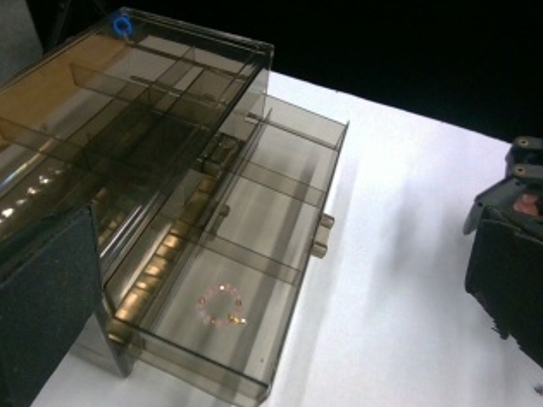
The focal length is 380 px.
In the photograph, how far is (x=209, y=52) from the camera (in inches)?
11.48

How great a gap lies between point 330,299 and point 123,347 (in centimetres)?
14.7

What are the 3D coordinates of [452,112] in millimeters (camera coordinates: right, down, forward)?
(393, -198, 840)

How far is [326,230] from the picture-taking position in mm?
256

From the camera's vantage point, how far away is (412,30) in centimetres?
76.4

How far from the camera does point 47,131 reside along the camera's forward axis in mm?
250

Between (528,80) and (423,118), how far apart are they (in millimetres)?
473

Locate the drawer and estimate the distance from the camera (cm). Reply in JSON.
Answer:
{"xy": [245, 247], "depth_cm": 27.8}

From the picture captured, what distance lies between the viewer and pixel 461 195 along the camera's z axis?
1.202 feet

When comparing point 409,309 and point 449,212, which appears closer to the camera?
point 409,309

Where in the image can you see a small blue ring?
[121, 26]

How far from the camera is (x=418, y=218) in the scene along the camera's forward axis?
1.111ft

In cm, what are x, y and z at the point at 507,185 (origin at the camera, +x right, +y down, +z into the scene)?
(14.5, -1.1, 23.9)

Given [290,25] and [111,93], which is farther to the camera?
[290,25]

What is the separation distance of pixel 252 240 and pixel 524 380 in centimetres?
20.7

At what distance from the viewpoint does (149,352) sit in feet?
0.60

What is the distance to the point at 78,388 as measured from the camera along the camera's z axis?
0.21 metres

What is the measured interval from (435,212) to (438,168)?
64mm

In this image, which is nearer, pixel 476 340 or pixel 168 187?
pixel 168 187
